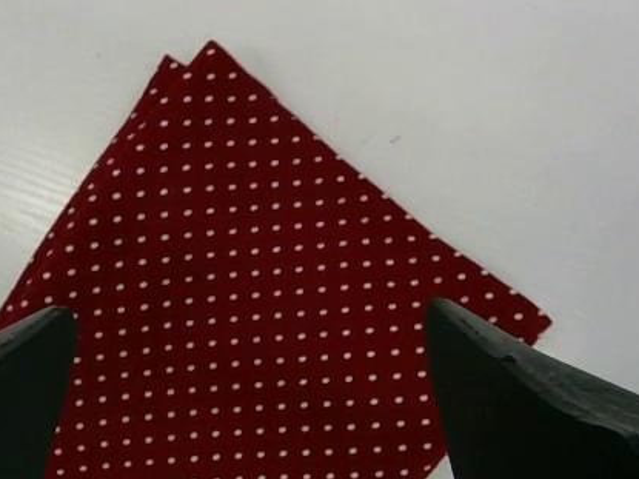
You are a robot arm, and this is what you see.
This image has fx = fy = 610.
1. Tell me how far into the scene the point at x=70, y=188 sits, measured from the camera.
Looking through the camera, the point at x=70, y=188 is about 33.7 centimetres away.
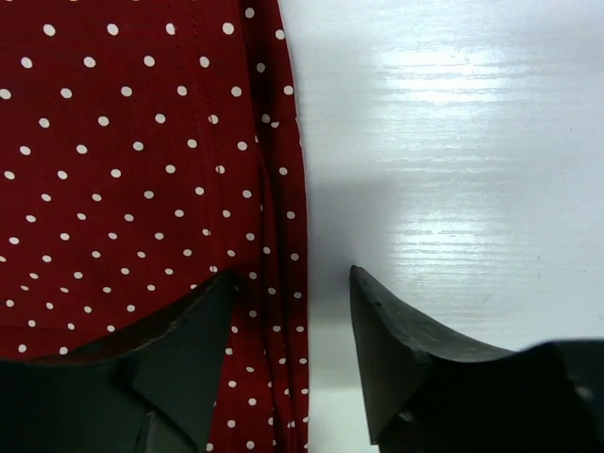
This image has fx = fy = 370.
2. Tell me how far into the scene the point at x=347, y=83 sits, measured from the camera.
Looking through the camera, the point at x=347, y=83 is about 12.6 centimetres away.
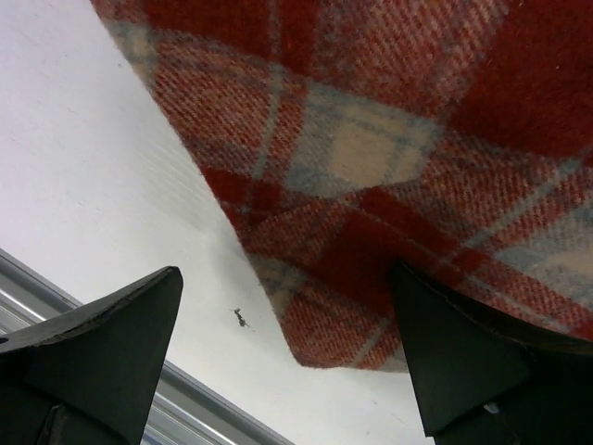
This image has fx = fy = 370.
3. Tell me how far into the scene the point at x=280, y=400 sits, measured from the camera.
Looking through the camera, the point at x=280, y=400 is about 21.4 centimetres away.
